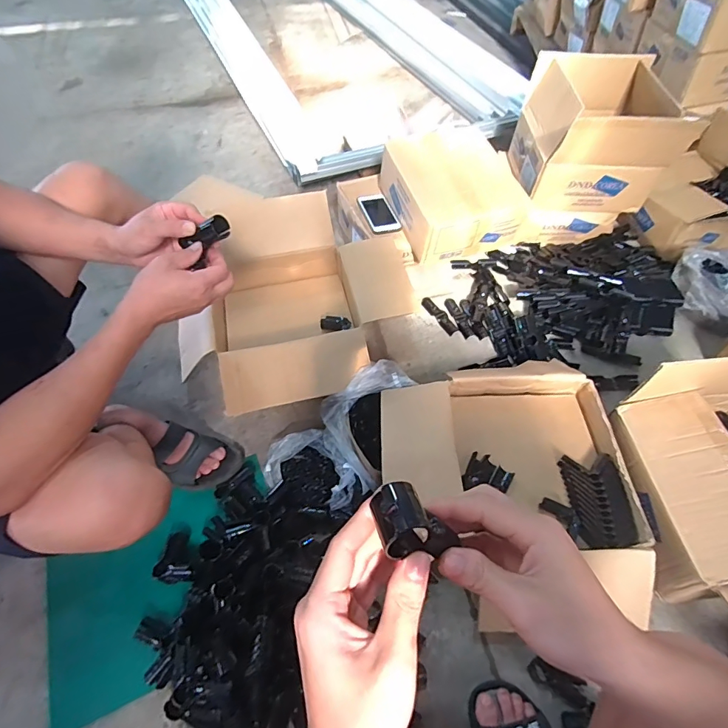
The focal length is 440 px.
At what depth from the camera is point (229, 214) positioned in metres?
1.084

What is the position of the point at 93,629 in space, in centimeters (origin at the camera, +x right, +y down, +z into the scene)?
(-44.2, 43.3, 71.7)

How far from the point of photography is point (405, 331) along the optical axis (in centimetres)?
110.7

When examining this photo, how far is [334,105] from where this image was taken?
150.4cm

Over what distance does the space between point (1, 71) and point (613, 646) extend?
9.008 ft

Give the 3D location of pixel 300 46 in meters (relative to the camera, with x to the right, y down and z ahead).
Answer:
(-0.305, -1.534, 2.125)

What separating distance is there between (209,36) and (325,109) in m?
0.983

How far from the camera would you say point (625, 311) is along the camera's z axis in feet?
3.491

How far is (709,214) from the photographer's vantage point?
112.9cm

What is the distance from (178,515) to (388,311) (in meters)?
0.588

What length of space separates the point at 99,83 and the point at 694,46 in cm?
215.2

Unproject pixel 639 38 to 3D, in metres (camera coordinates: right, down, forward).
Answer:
(0.799, -0.945, 1.276)

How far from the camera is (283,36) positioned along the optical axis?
2199 millimetres

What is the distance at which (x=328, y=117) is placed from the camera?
4.874 feet

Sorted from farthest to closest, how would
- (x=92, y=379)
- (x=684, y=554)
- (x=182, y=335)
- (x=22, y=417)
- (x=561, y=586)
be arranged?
(x=182, y=335) > (x=684, y=554) > (x=92, y=379) > (x=22, y=417) > (x=561, y=586)

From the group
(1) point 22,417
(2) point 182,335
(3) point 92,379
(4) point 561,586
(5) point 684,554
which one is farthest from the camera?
(2) point 182,335

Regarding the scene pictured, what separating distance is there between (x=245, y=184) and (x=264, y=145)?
0.238m

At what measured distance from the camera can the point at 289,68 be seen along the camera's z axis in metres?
2.036

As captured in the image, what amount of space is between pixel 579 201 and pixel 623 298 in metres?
0.289

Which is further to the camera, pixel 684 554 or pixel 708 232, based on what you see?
pixel 708 232

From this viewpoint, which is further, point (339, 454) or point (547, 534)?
point (339, 454)

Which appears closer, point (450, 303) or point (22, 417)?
point (22, 417)

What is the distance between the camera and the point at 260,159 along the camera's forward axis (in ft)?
5.117
